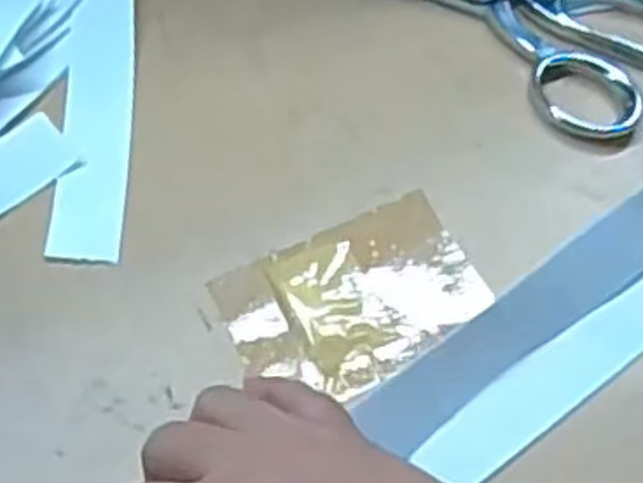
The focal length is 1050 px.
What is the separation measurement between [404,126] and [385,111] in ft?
0.041

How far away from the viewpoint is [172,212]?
17.80 inches

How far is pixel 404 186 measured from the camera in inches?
18.14

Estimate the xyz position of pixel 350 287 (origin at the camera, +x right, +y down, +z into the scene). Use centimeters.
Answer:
(1.2, 1.9, 43.0)

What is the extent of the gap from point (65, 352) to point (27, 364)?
1.6 centimetres

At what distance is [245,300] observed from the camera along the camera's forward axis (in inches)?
16.76

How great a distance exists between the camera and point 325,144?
474mm

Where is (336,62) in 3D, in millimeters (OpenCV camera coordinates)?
(7, -85, 498)

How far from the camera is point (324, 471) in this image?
31.1cm

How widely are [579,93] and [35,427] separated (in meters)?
0.276

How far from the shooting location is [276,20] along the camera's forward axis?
0.510 m

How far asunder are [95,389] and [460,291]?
15.0 cm

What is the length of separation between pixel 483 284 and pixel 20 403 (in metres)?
0.189

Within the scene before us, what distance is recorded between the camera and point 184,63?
0.497 m

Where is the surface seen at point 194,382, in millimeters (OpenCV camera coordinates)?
(-49, 55, 408)

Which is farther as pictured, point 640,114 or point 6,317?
point 640,114

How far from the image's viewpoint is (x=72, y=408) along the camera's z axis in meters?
0.402

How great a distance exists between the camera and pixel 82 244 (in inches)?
17.36

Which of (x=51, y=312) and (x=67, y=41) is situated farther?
(x=67, y=41)

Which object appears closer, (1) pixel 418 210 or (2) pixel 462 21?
(1) pixel 418 210

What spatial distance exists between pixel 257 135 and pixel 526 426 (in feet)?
0.580
